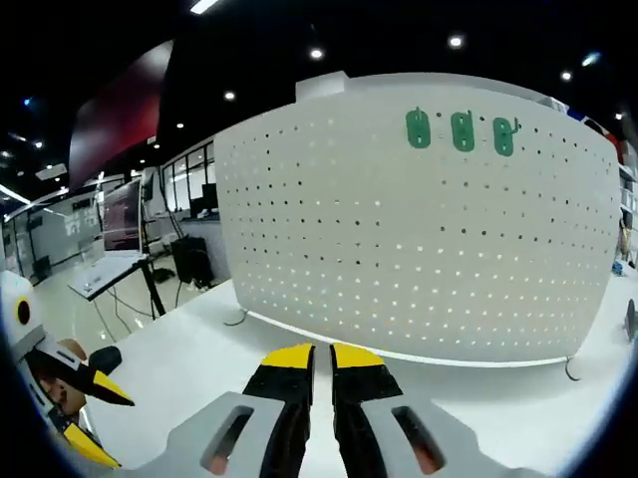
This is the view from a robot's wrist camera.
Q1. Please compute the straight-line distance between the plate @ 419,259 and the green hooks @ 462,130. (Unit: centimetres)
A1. approx 15.8 cm

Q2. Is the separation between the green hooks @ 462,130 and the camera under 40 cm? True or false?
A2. True

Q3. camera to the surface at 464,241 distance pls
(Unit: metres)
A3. It's 0.198 m away.

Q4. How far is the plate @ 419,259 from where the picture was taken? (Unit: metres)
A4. Roughly 0.230 m from the viewpoint.

